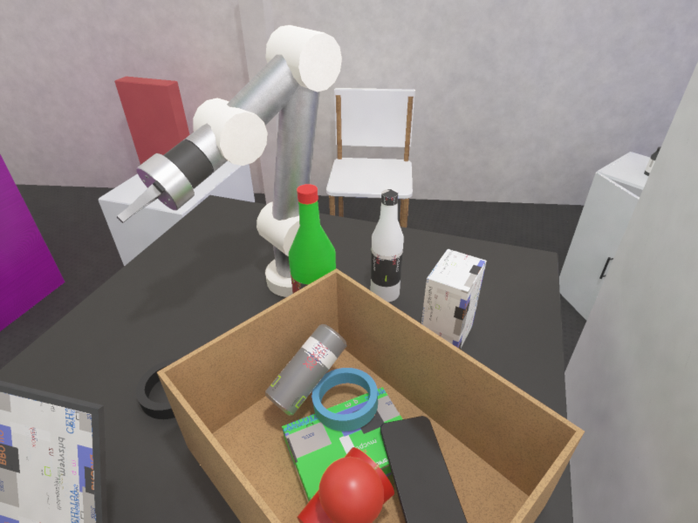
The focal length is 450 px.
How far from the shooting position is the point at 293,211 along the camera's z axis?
0.83 meters

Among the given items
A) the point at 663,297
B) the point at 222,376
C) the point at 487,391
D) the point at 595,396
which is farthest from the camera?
the point at 595,396

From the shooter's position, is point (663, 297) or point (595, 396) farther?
point (595, 396)

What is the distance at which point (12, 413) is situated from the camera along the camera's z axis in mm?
510

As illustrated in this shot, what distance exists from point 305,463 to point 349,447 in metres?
0.06

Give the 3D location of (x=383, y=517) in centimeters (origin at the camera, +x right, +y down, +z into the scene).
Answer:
(4.4, 32.8, 57.6)

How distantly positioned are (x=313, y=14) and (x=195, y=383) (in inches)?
96.51

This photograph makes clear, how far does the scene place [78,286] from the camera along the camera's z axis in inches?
95.00

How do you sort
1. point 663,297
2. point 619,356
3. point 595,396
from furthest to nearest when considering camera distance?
1. point 595,396
2. point 619,356
3. point 663,297

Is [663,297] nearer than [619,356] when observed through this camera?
Yes

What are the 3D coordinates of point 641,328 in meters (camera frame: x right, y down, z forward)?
(0.508, 0.116, 0.781)

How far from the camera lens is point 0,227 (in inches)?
80.90

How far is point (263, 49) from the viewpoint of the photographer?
229.1 cm

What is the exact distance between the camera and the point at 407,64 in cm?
261.9

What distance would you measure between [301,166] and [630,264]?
0.68 metres

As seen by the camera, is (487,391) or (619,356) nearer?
(487,391)

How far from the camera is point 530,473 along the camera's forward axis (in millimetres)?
574

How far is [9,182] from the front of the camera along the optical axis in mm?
2055

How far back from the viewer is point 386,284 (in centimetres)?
87.9

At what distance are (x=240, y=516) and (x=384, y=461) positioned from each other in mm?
193

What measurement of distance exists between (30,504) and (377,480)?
0.42 meters

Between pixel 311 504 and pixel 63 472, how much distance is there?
0.930ft

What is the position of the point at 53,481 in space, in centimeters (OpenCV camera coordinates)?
(-33.9, 25.3, 51.7)
